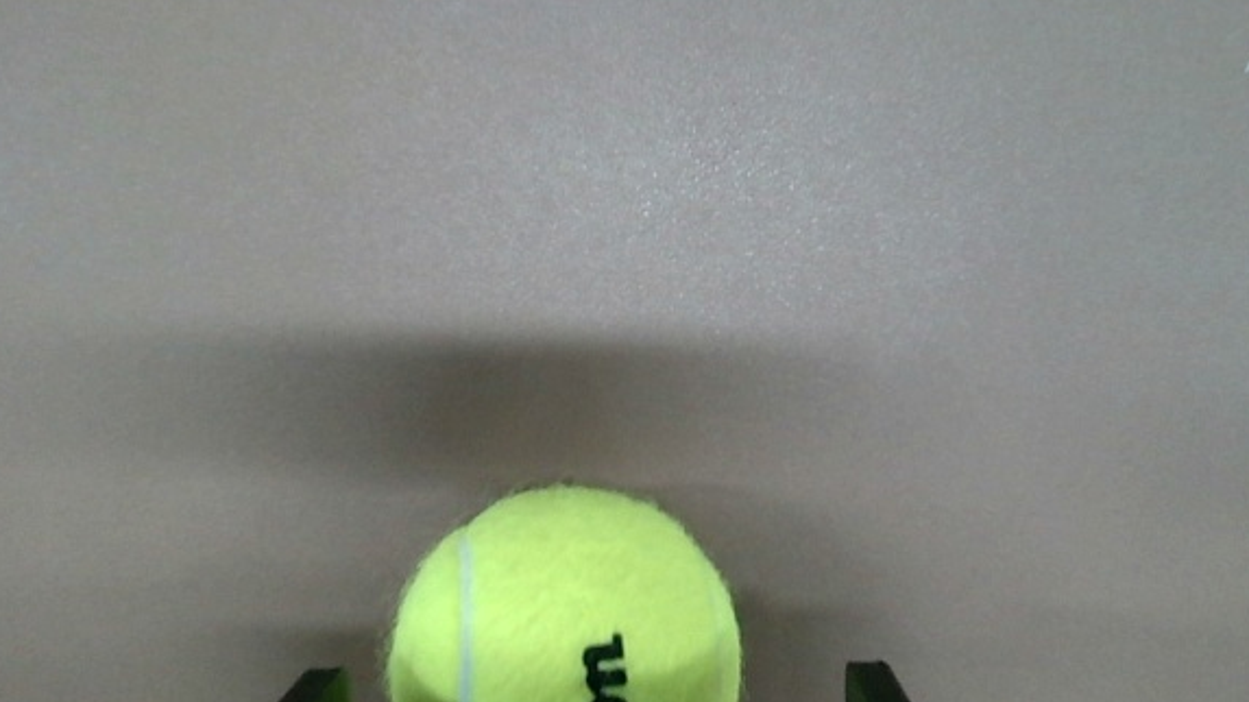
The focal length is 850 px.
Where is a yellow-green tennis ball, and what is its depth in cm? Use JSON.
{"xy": [561, 668], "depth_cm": 13.6}
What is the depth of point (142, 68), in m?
0.174
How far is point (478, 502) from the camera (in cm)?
18.6
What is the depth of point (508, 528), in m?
0.152
